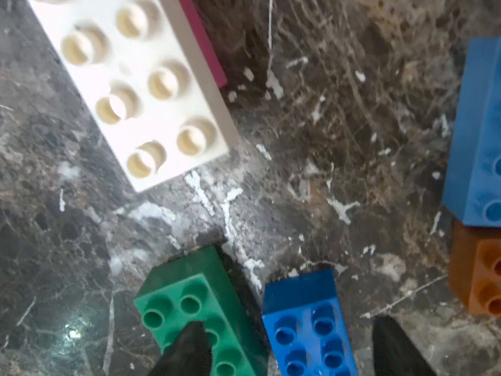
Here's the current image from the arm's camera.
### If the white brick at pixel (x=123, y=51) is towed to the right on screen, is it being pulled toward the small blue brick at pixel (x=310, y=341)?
Yes

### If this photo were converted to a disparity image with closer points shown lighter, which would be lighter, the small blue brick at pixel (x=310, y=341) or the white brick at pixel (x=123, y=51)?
The white brick

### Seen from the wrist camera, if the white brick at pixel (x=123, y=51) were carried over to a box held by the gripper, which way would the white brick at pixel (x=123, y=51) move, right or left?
Right

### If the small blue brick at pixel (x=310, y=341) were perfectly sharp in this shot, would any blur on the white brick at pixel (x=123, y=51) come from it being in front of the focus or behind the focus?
In front of the focus

